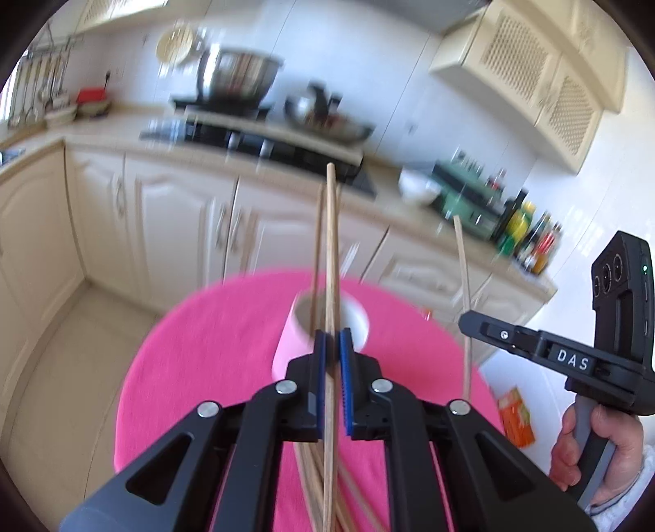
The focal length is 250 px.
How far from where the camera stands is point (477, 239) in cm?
78.7

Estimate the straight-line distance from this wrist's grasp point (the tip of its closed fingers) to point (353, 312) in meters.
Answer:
0.134

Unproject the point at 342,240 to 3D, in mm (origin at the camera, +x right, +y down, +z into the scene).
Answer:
(33, -86, 645)

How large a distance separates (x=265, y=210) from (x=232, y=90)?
418mm

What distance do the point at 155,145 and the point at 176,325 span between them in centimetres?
54.0

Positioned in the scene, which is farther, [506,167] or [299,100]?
[506,167]

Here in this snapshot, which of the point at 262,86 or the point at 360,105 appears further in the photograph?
the point at 360,105

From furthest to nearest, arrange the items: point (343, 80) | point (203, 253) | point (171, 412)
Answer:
point (343, 80) → point (203, 253) → point (171, 412)

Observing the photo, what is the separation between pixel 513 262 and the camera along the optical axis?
791 mm

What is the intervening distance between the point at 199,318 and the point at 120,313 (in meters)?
0.961

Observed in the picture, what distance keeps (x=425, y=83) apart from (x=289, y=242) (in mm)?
891

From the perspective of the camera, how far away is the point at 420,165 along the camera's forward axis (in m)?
1.015

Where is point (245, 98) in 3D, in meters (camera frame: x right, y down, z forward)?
(-0.262, -0.549, 0.614)

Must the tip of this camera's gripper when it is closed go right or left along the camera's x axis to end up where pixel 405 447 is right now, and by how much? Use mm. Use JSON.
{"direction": "right", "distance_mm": 21}

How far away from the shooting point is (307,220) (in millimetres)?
616

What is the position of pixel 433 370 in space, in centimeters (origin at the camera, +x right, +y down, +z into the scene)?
(17.0, 15.8, 36.7)

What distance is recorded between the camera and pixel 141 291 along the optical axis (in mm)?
823

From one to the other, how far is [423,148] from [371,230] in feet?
2.115

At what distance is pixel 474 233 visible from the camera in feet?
2.487

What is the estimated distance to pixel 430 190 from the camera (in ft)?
2.330

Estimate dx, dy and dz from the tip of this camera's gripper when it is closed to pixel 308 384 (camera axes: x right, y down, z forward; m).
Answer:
(-0.008, 0.008, -0.040)

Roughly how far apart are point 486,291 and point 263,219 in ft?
2.394

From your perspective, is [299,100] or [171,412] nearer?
[171,412]

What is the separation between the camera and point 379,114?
891mm

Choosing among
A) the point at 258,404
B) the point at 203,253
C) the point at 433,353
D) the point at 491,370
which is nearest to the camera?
the point at 258,404

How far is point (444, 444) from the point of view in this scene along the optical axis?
2.47 inches

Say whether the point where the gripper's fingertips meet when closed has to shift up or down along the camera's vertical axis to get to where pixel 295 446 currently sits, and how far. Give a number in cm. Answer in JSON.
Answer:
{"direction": "down", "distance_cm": 14.5}
